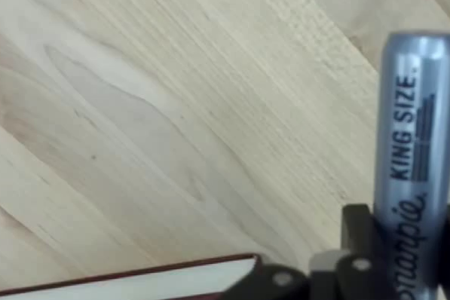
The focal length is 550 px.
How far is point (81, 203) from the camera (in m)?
0.315
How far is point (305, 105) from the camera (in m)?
0.286
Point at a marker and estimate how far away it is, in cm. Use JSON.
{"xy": [420, 66], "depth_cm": 14.1}
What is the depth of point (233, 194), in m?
0.309
